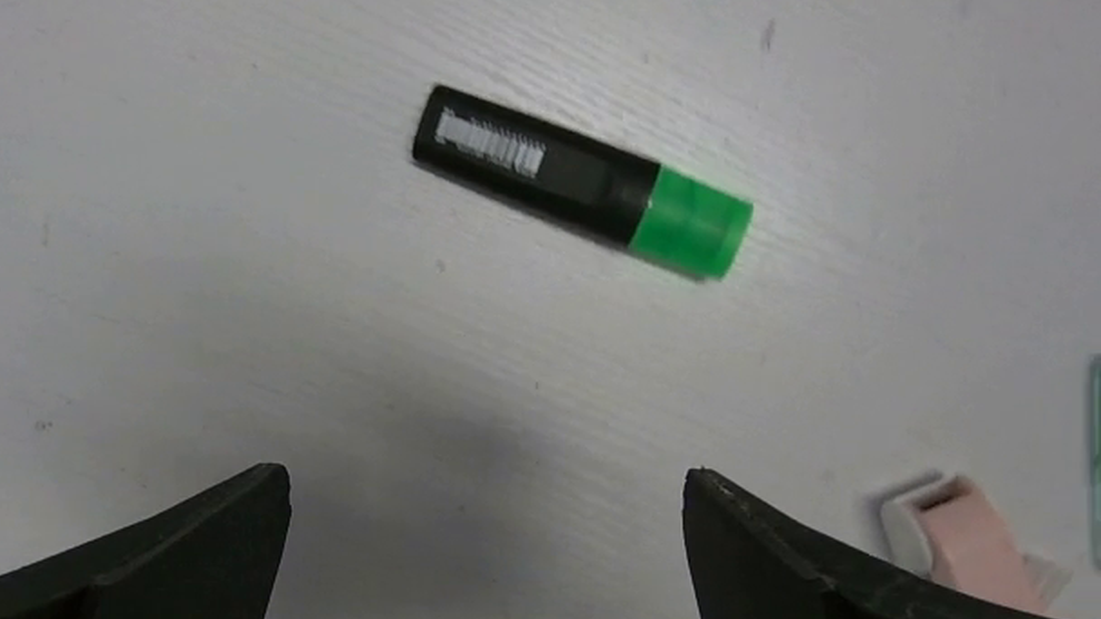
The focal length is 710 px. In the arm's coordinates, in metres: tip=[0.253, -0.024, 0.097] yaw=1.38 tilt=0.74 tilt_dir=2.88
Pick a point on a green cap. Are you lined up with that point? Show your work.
Green cap: pixel (692, 225)
Spot straight below the gripper: (475, 411)
Error right in the image ≈ 0.066 m
Error up in the image ≈ 0.061 m
Image right, in the arm's axes = (cos(yaw), sin(yaw)) = (cos(1.38), sin(1.38)) = (0.190, 0.982)
Image up, in the arm's axes = (-sin(yaw), cos(yaw)) = (-0.982, 0.190)
Move = error right × image right + error up × image up = 0.066 × (0.190, 0.982) + 0.061 × (-0.982, 0.190) = (-0.047, 0.076) m
Goal = tip + move = (0.253, -0.024) + (-0.047, 0.076) = (0.206, 0.052) m
Distance to move = √((-0.047)² + 0.076²) = 0.089 m
Lined up (within 0.02 m)? 0.089 ≥ 0.02, so no
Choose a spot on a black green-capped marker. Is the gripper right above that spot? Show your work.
Black green-capped marker: pixel (632, 201)
Spot straight below the gripper: (475, 411)
Error right in the image ≈ 0.047 m
Error up in the image ≈ 0.067 m
Image right, in the arm's axes = (cos(yaw), sin(yaw)) = (cos(1.38), sin(1.38)) = (0.190, 0.982)
Image up, in the arm's axes = (-sin(yaw), cos(yaw)) = (-0.982, 0.190)
Move = error right × image right + error up × image up = 0.047 × (0.190, 0.982) + 0.067 × (-0.982, 0.190) = (-0.057, 0.059) m
Goal = tip + move = (0.253, -0.024) + (-0.057, 0.059) = (0.196, 0.035) m
Distance to move = √((-0.057)² + 0.059²) = 0.082 m
Lined up (within 0.02 m)? 0.082 ≥ 0.02, so no
